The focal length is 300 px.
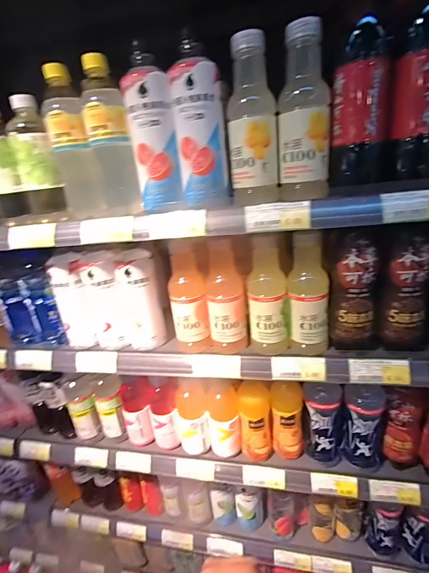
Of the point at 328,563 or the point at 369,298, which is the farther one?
the point at 328,563

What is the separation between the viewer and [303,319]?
1.578ft

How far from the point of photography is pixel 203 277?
0.52m

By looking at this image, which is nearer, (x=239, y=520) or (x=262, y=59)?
(x=262, y=59)

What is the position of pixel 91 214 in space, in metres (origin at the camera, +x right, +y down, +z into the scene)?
(-0.198, -0.115, 0.483)

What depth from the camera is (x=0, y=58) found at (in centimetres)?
56.7

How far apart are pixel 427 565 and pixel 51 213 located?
1045 millimetres

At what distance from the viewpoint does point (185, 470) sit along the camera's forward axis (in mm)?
661

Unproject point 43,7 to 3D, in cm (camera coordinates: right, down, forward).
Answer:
(-28.9, -47.1, 50.8)

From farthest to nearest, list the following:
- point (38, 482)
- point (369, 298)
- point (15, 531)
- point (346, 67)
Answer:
point (15, 531) → point (38, 482) → point (369, 298) → point (346, 67)

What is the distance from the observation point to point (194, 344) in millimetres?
570

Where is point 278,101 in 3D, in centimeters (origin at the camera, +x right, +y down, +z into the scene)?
(8.3, -24.0, 39.0)

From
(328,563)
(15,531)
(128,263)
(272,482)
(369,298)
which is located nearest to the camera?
(369,298)

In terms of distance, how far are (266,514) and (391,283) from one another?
2.193ft

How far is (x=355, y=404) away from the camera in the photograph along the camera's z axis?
0.56m

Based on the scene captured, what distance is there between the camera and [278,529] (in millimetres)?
710

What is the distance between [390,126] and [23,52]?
64.6 centimetres

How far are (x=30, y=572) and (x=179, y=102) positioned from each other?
60.94 inches

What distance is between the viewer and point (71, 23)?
53.5cm

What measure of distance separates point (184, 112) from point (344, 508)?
2.832 ft

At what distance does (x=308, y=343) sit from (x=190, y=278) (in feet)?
0.74

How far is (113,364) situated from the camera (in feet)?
1.89

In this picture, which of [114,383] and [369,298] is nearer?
[369,298]
